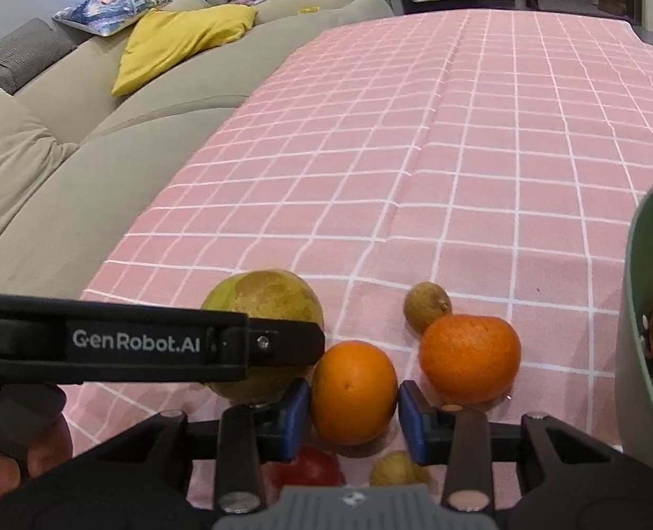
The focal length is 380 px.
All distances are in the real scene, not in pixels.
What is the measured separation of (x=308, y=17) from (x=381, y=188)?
963 millimetres

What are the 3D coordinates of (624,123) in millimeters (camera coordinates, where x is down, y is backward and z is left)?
(-144, -276, -280)

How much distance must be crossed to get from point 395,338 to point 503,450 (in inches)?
4.81

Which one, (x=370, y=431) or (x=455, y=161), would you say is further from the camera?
(x=455, y=161)

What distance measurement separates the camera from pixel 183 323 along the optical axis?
102mm

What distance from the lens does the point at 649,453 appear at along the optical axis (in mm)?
72

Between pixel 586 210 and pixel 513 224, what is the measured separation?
0.057m

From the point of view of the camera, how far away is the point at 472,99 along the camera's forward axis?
0.363 m

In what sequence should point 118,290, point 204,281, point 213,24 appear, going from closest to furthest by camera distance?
1. point 204,281
2. point 118,290
3. point 213,24

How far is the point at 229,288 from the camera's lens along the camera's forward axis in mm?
172

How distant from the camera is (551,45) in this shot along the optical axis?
446 millimetres

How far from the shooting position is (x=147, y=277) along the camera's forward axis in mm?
319

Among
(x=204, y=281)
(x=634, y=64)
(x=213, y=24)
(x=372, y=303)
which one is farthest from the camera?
(x=213, y=24)

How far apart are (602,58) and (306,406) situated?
58.1cm

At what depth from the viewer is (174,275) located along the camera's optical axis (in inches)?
12.04

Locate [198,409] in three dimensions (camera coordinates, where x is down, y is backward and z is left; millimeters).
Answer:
(83, -210, 76)

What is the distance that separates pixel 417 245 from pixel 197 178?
0.281 meters

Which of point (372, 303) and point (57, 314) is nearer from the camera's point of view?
point (57, 314)

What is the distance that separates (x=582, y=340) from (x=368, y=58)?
1.744 feet

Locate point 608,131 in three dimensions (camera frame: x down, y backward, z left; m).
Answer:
(-0.130, -0.274, -0.253)

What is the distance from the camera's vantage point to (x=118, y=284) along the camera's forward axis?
329mm

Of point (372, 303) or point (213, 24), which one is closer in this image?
point (372, 303)

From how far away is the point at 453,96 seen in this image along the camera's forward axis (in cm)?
37.9
